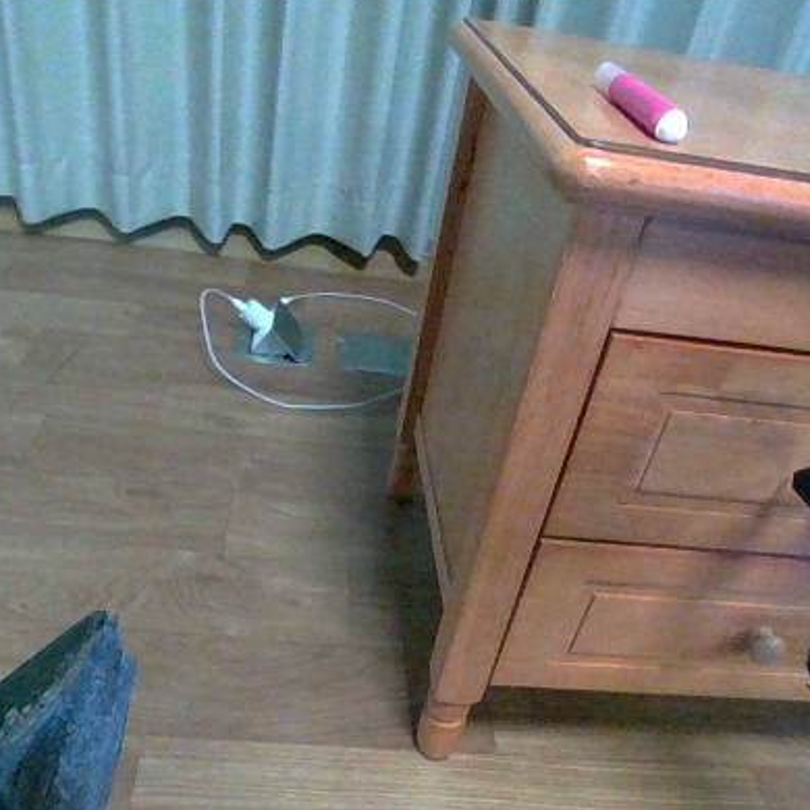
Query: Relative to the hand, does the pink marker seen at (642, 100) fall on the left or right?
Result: Right.
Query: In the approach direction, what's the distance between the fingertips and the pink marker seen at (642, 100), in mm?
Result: Approx. 391 millimeters.
